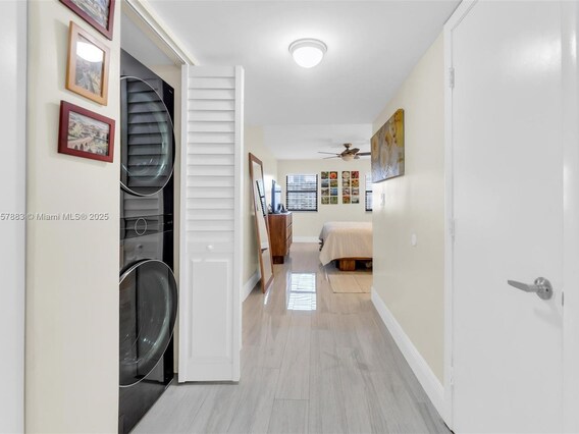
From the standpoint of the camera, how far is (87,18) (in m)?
0.99

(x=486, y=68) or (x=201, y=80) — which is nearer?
(x=486, y=68)

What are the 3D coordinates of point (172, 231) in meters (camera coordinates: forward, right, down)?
(1.80, -0.74, 0.09)

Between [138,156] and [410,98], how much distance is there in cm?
184

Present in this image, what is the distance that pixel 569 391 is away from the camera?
690 millimetres

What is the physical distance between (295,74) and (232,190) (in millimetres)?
1007

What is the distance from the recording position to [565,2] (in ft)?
2.30

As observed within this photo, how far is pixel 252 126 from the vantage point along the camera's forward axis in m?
4.01

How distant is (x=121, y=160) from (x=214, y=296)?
3.21 ft

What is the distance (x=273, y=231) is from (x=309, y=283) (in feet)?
5.33

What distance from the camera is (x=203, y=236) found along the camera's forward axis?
73.0 inches

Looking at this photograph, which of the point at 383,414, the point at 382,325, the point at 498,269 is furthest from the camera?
the point at 382,325

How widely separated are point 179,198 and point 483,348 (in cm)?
182

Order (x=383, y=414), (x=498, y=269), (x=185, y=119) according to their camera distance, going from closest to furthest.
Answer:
1. (x=498, y=269)
2. (x=383, y=414)
3. (x=185, y=119)

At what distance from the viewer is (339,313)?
2960 mm

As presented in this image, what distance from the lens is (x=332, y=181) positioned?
315 inches

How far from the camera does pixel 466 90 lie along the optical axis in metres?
1.23

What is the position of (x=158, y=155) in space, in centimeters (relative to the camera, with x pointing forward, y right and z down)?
(161, -74, -35)

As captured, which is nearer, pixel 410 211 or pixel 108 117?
pixel 108 117

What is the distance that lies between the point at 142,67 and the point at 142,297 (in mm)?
1219

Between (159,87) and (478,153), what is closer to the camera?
(478,153)

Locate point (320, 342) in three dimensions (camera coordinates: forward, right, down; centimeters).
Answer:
(233, 27, 107)

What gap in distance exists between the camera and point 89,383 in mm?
1038
